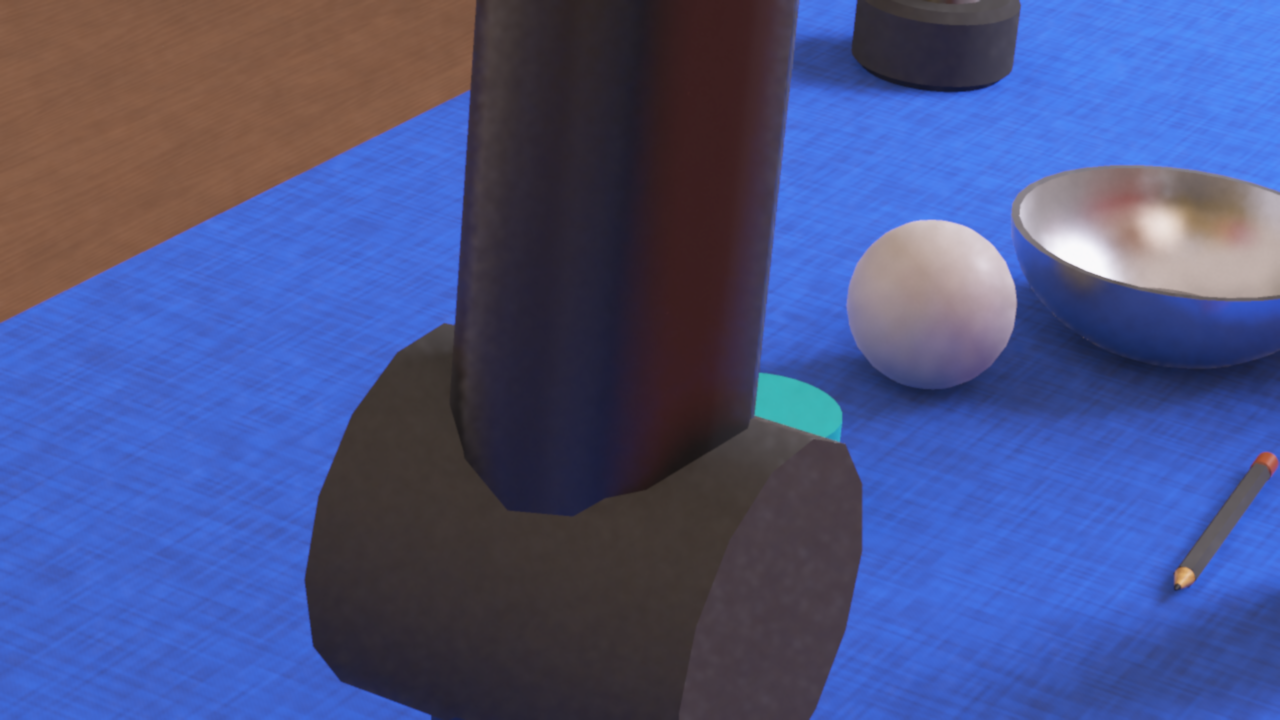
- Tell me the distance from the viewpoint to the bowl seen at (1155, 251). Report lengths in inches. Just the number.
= 48.4
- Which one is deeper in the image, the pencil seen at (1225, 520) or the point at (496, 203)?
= pencil seen at (1225, 520)
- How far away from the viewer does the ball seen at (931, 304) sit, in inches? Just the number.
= 43.5
